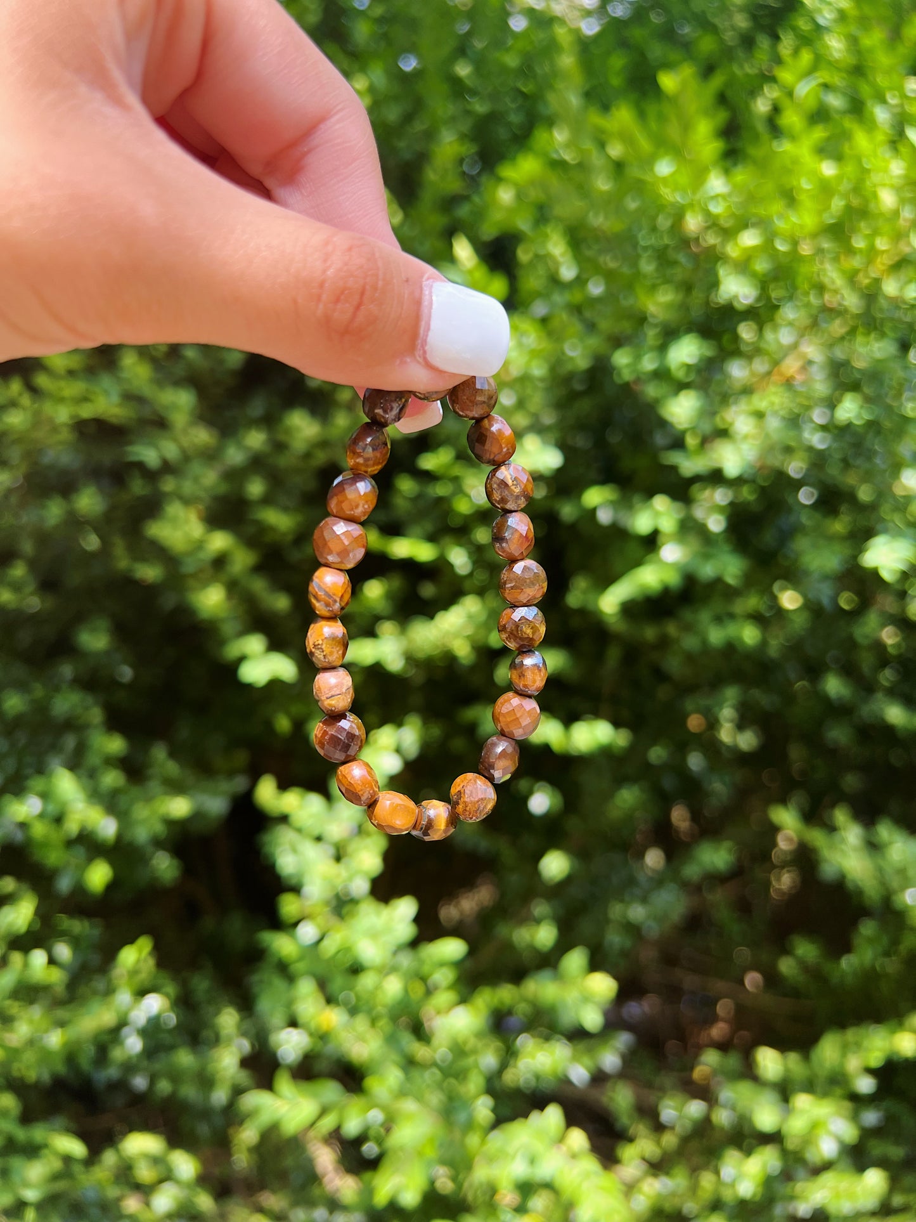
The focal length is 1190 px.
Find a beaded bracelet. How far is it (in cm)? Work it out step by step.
Position in the image: (511, 627)
Endpoints: (419, 836), (437, 392)
Apparent size = √((437 − 419)² + (836 − 392)²) = 444 px
Real size ≈ 7.5 cm
Depth = focal length × real size / apparent size = 1190 × 7.5 / 444 = 20.1 cm
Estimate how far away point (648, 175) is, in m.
0.24
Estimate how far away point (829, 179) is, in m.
0.23
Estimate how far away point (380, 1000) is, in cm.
24.6
